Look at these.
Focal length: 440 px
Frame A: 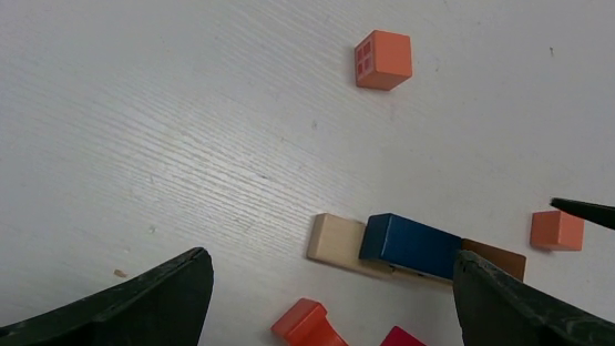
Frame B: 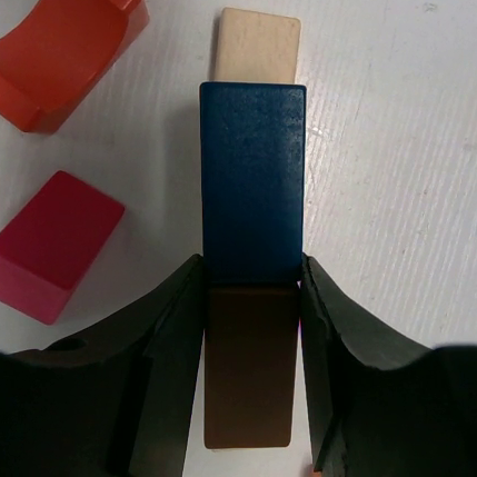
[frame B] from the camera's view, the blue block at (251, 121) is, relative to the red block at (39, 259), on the right.
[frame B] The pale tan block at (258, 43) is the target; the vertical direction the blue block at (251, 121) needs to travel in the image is up.
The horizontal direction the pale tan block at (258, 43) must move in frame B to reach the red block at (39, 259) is left.
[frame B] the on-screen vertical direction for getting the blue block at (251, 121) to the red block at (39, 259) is down
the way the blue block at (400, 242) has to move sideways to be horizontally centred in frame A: left.
